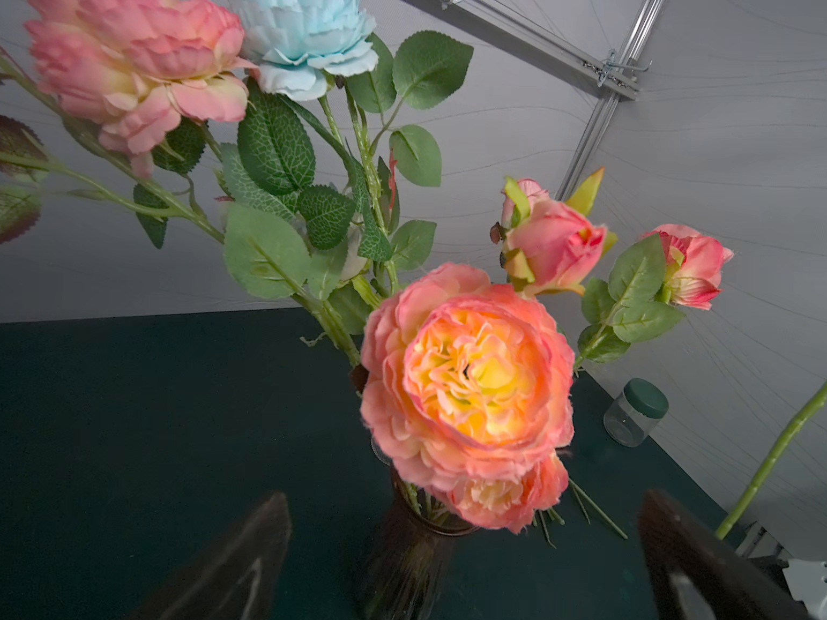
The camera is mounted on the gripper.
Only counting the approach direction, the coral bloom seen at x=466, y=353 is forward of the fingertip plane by 1.8 in.
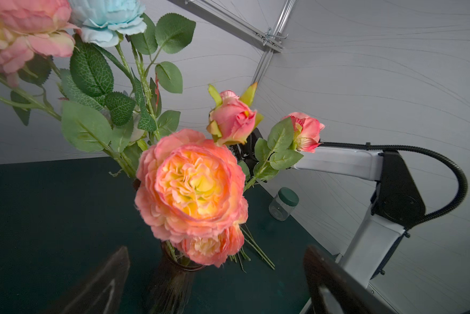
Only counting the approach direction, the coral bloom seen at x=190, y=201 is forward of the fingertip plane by 1.6 in.
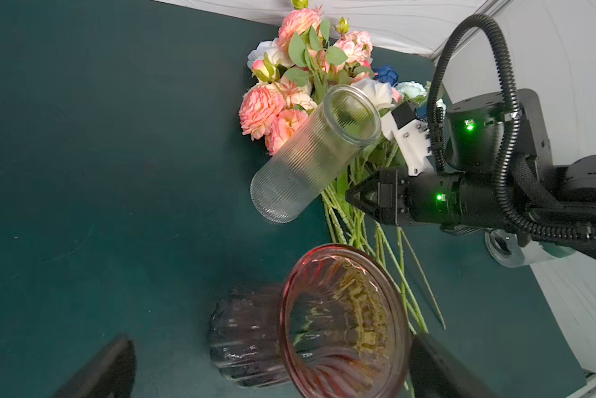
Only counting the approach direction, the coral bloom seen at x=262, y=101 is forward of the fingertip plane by 14.5 in.
